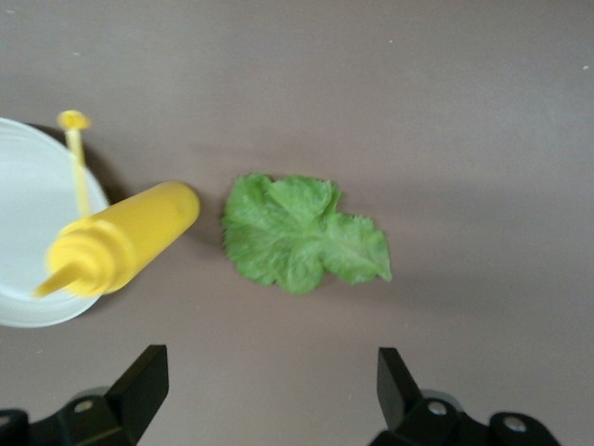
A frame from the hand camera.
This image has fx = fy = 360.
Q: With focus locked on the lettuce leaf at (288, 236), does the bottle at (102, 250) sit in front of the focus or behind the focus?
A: in front of the focus
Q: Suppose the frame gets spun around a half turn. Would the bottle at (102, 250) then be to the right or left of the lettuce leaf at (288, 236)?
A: right
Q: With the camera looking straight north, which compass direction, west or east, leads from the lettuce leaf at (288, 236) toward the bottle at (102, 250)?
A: west
